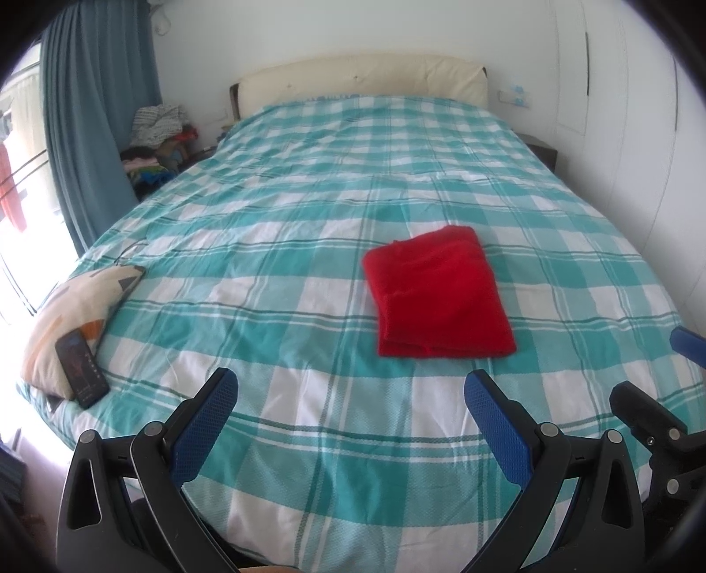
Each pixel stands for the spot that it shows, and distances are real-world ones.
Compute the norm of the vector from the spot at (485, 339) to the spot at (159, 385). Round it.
About 44 cm apart.
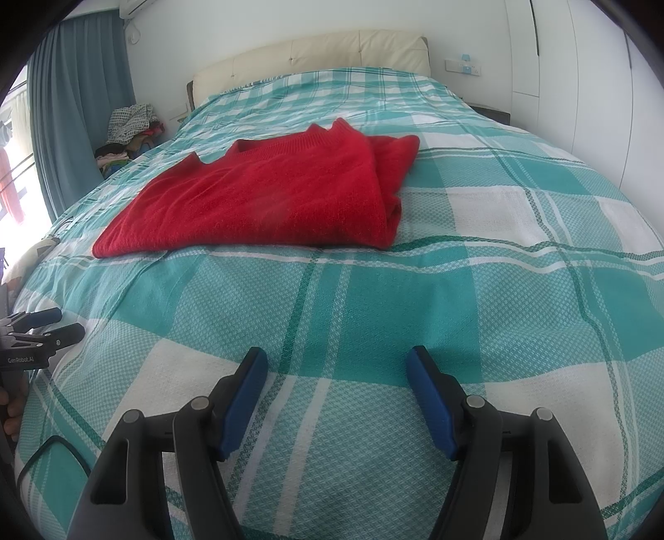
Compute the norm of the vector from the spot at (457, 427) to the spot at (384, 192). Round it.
About 16 cm apart.
